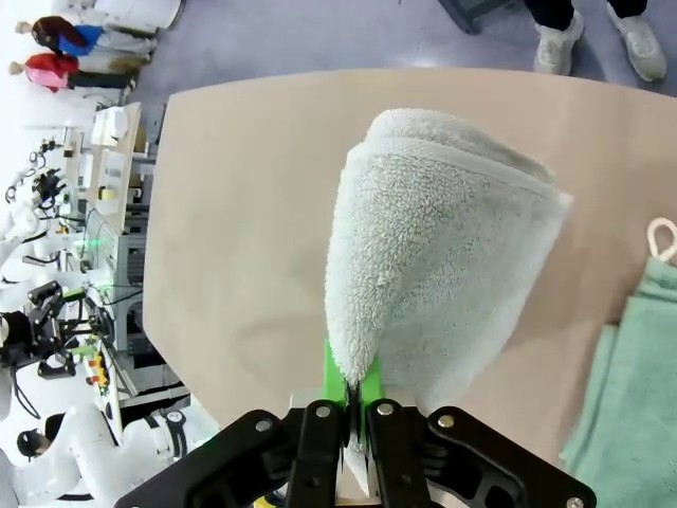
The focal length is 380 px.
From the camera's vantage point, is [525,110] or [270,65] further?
[270,65]

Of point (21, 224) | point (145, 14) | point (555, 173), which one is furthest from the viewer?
point (145, 14)

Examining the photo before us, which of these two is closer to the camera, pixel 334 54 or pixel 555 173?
pixel 555 173

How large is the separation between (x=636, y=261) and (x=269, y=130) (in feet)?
1.548

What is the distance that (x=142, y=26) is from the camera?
10.674 ft

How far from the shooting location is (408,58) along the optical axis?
1366 millimetres

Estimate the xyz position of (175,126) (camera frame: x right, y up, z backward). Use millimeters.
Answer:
(-362, 295, -752)

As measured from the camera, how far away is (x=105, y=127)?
66.55 inches

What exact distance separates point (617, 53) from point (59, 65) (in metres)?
5.123

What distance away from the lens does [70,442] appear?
25.55 inches

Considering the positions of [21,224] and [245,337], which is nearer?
[245,337]

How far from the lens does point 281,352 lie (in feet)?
1.653

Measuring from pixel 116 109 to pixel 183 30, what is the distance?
215.7 cm

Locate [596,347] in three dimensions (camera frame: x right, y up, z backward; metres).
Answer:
(0.200, -0.068, -0.249)

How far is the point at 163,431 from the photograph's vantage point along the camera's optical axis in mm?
788

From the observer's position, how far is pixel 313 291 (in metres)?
0.459

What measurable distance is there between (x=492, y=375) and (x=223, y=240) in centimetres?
45.3

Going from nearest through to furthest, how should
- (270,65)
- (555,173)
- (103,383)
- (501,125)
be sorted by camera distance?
(555,173) → (501,125) → (103,383) → (270,65)

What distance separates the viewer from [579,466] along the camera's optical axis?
0.732ft

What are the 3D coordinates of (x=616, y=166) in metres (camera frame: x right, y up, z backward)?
(0.211, 0.072, -0.235)

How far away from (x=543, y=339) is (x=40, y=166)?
4115 millimetres

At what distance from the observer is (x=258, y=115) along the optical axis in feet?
1.752

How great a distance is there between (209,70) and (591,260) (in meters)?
3.002
